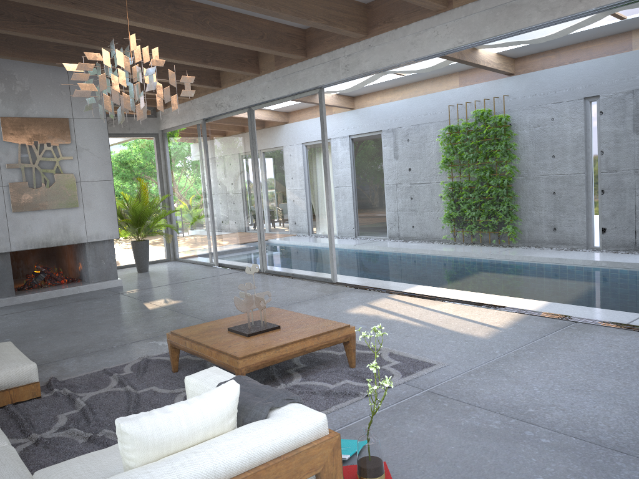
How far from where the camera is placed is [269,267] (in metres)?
9.17

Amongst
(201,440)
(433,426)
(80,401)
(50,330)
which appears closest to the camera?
(201,440)

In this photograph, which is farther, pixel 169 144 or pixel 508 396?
pixel 169 144

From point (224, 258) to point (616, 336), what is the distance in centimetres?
711

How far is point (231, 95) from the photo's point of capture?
9161 millimetres

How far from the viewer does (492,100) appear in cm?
1023

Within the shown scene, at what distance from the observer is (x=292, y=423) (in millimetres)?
2206

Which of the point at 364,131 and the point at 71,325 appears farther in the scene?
the point at 364,131

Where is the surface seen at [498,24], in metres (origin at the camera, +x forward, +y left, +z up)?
(5.31, -1.72, 2.07)

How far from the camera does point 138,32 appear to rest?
7222 mm

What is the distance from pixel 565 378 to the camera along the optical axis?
3796mm

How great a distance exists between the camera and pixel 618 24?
8.07 metres

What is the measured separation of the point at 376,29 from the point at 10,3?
4183 mm

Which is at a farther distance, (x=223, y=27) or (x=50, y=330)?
(x=223, y=27)

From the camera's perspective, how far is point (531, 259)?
8932 millimetres

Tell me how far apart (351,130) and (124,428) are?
11.8 meters

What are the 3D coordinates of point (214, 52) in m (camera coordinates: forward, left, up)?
(7.92, 1.50, 2.69)

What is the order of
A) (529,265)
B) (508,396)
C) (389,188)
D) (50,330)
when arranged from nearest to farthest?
1. (508,396)
2. (50,330)
3. (529,265)
4. (389,188)

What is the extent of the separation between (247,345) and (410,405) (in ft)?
3.89

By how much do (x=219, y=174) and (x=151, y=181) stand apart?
2170 mm

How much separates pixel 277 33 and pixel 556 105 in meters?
5.02

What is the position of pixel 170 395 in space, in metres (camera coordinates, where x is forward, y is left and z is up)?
(3.98, 1.08, -1.12)

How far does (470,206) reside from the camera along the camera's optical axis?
10.6 metres
